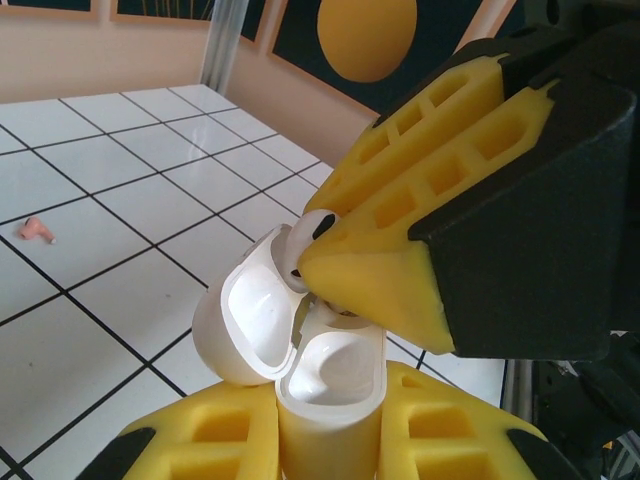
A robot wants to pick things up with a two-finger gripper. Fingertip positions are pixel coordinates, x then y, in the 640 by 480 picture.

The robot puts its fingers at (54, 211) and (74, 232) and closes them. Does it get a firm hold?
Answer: No

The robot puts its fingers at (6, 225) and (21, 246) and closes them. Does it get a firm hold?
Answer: No

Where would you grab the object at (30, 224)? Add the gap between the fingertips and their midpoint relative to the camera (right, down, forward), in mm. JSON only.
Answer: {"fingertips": [[21, 220], [42, 242]], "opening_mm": 35, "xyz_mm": [-268, -10, 368]}

